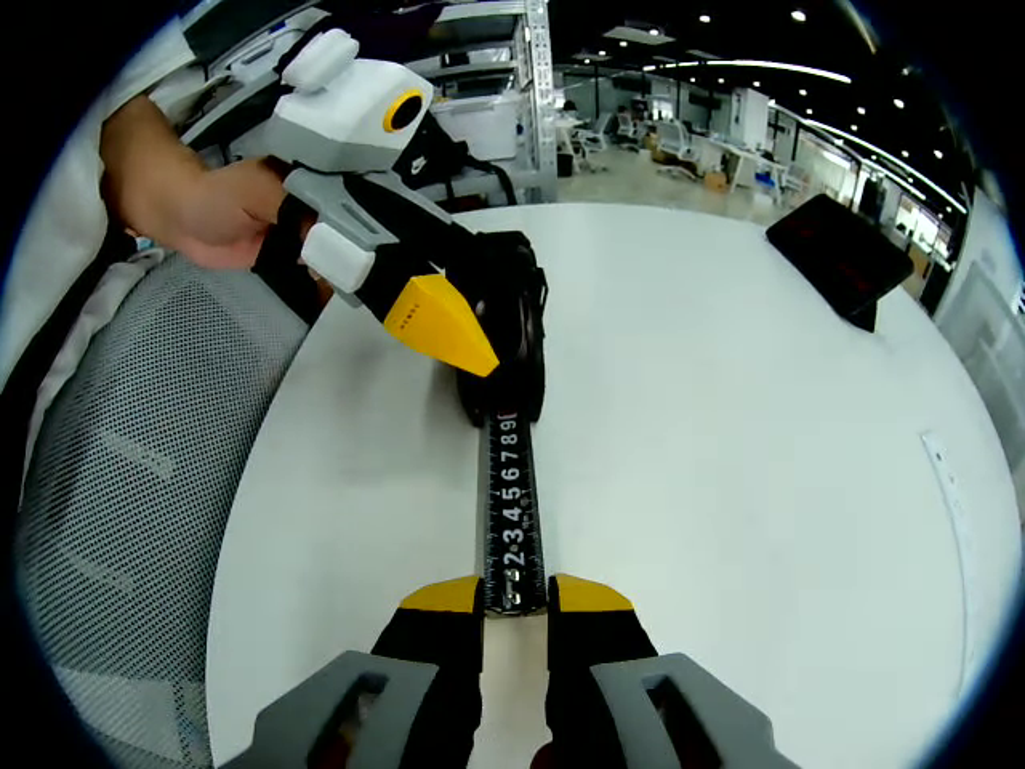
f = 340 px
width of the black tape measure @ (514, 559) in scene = 2.1 centimeters
